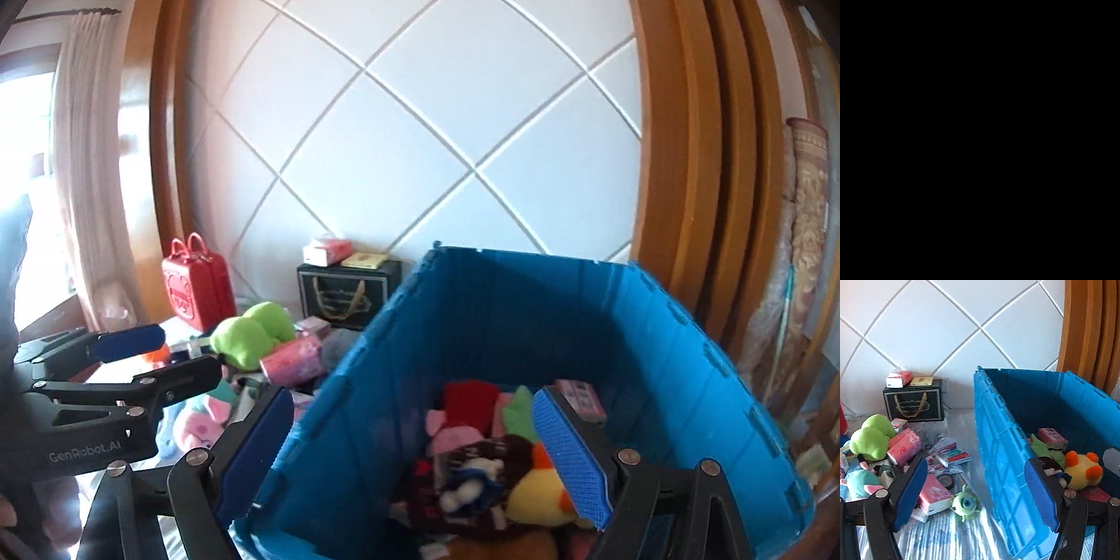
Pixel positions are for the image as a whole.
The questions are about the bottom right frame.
Q1. Tell me: the point at (947,450) or the striped cloth located at (947,554), which is nearer the camera?
A1. The striped cloth located at (947,554)

Q2. Determine the additional camera distance of the point at (912,401) over the point at (957,532).
A2. 352mm

Q3. How far does the point at (928,311) lie from the point of view of this shot?
A3. 641mm

Q4. Who's farther from the camera here, the point at (1067,348) or the point at (1002,423)?
A4. The point at (1067,348)

Q5. The point at (1069,437): more than 300mm from the lens or not?
A5. Yes

